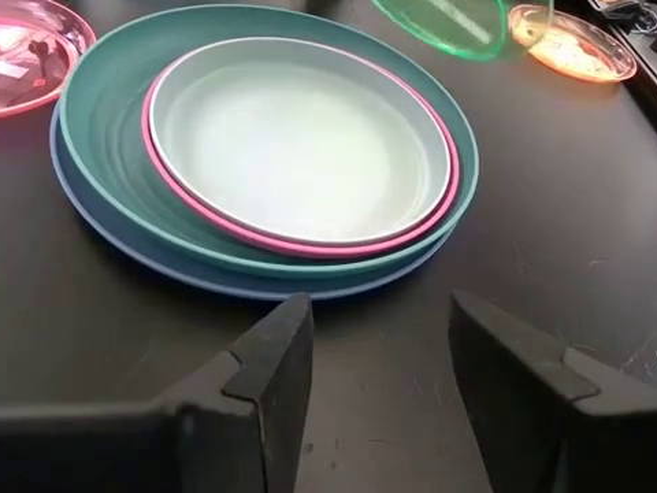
How far is the stacked plates at <294, 163> away from the spot at pixel <634, 393>?
A: 22.6 cm
B: 11.2 cm
A: 22.6 cm
How far is the spot at pixel <329, 254> away from the spot at pixel <78, 149>?
A: 7.6 cm
B: 13.8 cm
B: 13.8 cm
How far is the spot at pixel <203, 338> away from the spot at pixel <415, 377>?
A: 2.4 cm
B: 10.5 cm
C: 21.9 cm
D: 5.1 cm
B: 10.5 cm
How far is the spot at pixel <219, 278> away from the spot at pixel <334, 256>?
A: 11.5 cm
B: 5.5 cm
C: 7.9 cm
D: 16.6 cm
B: 5.5 cm
